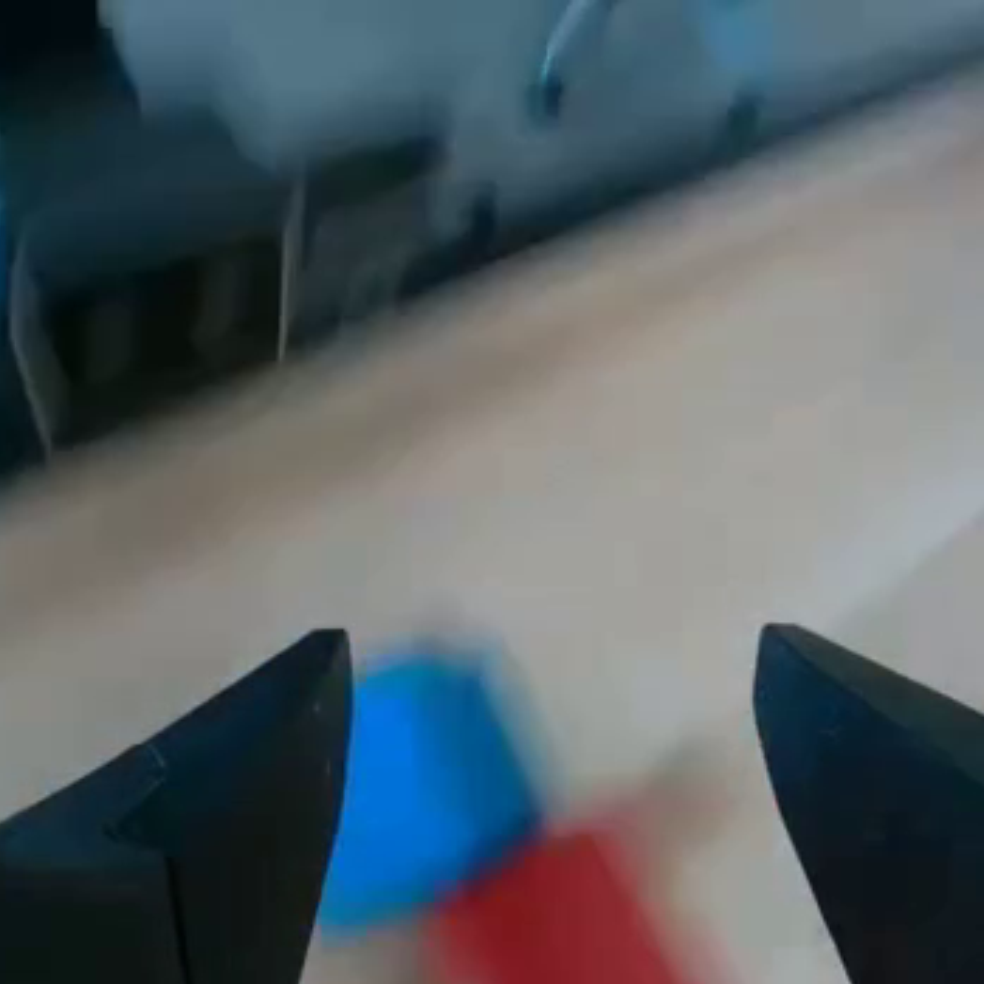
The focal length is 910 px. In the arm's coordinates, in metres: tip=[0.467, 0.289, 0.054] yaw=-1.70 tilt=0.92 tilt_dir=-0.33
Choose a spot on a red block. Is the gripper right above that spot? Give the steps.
Red block: pixel (570, 917)
Going straight down, the gripper lands at: (458, 775)
Offset right in the image ~ 0.022 m
Offset up in the image ~ -0.020 m
Image right, in the arm's axes = (cos(yaw), sin(yaw)) = (cos(-1.70), sin(-1.70)) = (-0.129, -0.992)
Image up, in the arm's axes = (-sin(yaw), cos(yaw)) = (0.992, -0.129)
Move = offset right * image right + offset up * image up = 0.022 * (-0.129, -0.992) + (-0.020) * (0.992, -0.129) = (-0.023, -0.019) m
Target = tip + move = (0.467, 0.289) + (-0.023, -0.019) = (0.444, 0.270) m
Distance to move = sqrt((-0.023)**2 + (-0.019)**2) = 0.030 m
Lined up (within 0.02 m)? 0.030 >= 0.02, so no
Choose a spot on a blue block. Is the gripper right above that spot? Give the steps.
Blue block: pixel (415, 776)
Going straight down, the gripper lands at: (458, 775)
Offset right in the image ~ -0.007 m
Offset up in the image ~ -0.001 m
Image right, in the arm's axes = (cos(yaw), sin(yaw)) = (cos(-1.70), sin(-1.70)) = (-0.129, -0.992)
Image up, in the arm's axes = (-sin(yaw), cos(yaw)) = (0.992, -0.129)
Move = offset right * image right + offset up * image up = -0.007 * (-0.129, -0.992) + (-0.001) * (0.992, -0.129) = (0.000, 0.007) m
Target = tip + move = (0.467, 0.289) + (0.000, 0.007) = (0.467, 0.296) m
Distance to move = sqrt(0.000**2 + 0.007**2) = 0.007 m
Lined up (within 0.02 m)? 0.007 < 0.02, so yes
